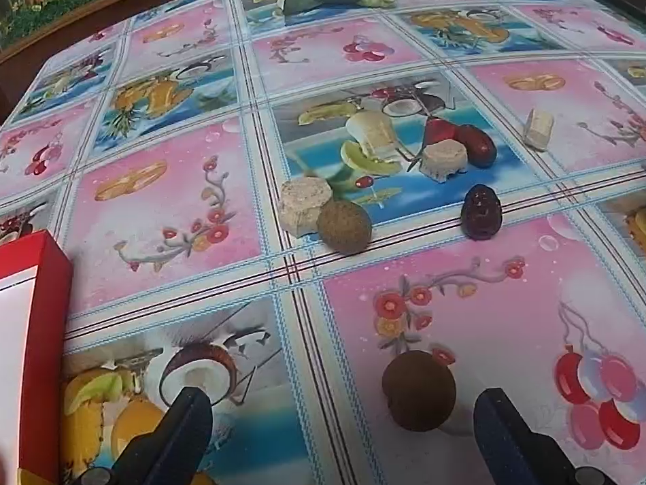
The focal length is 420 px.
grip width for the brown round fruit near 417,383: 2.2 cm
the brown round fruit near 417,383 camera distance: 12.5 cm
